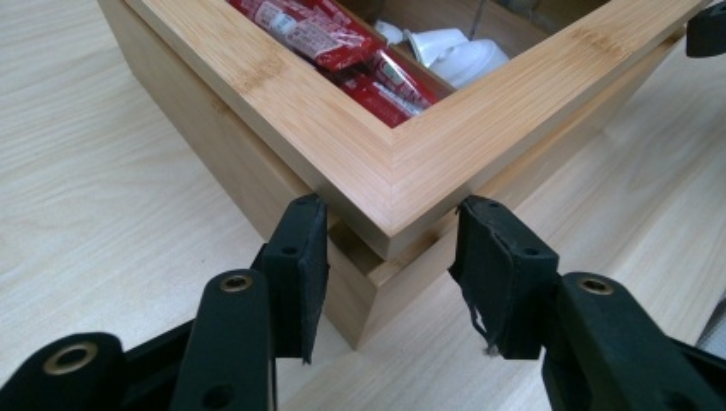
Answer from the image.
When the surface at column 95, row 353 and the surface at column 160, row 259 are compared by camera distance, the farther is the surface at column 160, row 259.
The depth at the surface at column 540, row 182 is 0.204 metres.
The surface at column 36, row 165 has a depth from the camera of 0.198 metres.
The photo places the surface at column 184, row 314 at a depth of 0.163 metres.
